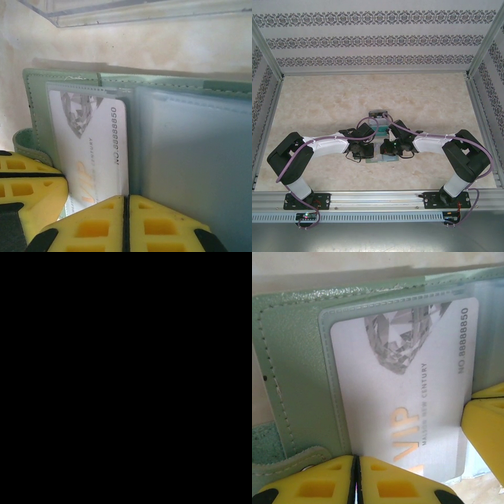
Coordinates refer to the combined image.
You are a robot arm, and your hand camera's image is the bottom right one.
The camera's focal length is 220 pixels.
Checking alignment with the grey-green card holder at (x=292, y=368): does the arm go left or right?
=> The grey-green card holder at (x=292, y=368) lies to the gripper's left.
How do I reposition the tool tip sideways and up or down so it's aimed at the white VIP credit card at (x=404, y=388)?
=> Pointing the fingers straight at the white VIP credit card at (x=404, y=388) calls for a shift of 0.7 inches right and 1.3 inches up.
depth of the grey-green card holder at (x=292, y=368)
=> Along the camera's viewing axis, the grey-green card holder at (x=292, y=368) is 2.7 inches out.
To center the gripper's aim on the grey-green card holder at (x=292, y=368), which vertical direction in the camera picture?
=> To point right at the grey-green card holder at (x=292, y=368), the image-frame shift for the gripper is up.
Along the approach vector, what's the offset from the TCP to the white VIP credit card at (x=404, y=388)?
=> Only counting the approach direction, the white VIP credit card at (x=404, y=388) is forward of the fingertip plane by 0.3 inches.
